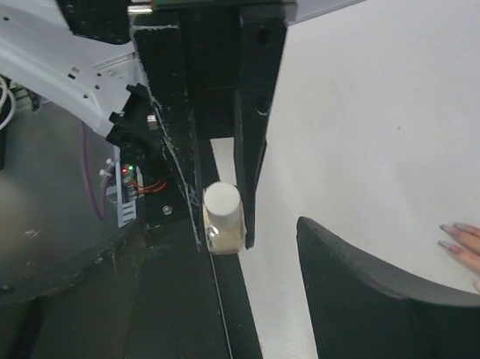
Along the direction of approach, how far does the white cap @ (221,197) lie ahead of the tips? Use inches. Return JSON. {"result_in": 0.3}
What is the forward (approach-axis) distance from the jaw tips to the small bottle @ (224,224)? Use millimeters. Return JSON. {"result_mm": 5}
